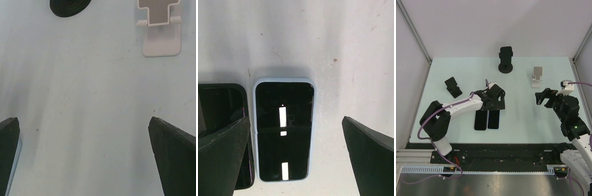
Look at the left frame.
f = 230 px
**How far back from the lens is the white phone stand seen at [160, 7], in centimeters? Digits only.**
36.2

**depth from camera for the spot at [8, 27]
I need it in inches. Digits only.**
23.5

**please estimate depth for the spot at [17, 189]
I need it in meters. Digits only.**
0.399

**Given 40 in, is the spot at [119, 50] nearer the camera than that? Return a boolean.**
True

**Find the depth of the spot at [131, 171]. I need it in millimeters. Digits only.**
353

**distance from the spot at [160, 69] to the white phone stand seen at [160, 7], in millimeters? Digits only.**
103

